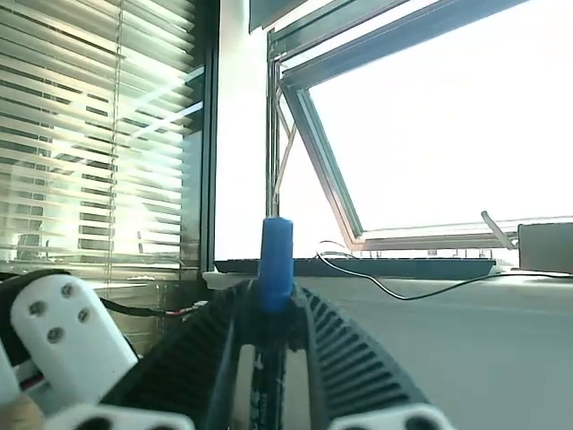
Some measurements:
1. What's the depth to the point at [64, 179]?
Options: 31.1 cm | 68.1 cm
68.1 cm
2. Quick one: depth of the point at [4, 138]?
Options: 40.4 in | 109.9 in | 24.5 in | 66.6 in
24.5 in
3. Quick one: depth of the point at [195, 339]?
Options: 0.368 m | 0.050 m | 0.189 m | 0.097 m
0.097 m
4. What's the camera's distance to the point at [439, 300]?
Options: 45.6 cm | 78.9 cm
45.6 cm
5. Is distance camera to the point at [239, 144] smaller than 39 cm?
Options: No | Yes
No
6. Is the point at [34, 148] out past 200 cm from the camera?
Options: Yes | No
No
